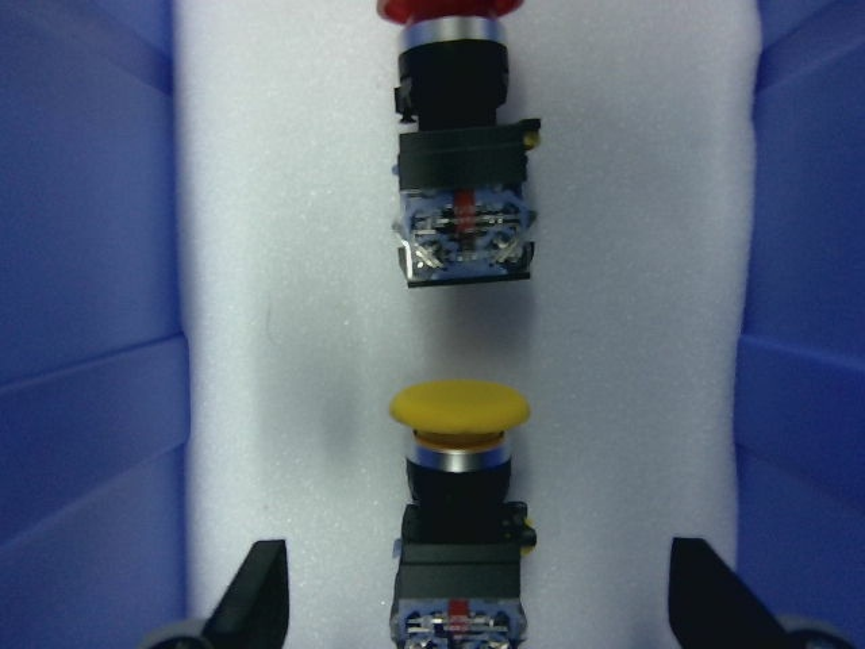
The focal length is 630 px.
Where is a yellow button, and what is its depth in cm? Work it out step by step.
Location: (461, 406)
Edge pixels: (391, 407), (529, 407)
Span in the image = 529 - 391 = 138 px
Actual span ≈ 3.9 cm
Distance = focal length × actual span / span in the image = 630 × 3.9 / 138 = 17.8 cm
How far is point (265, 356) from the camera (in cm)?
19.2
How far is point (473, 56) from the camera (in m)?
0.154
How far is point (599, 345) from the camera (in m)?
0.191
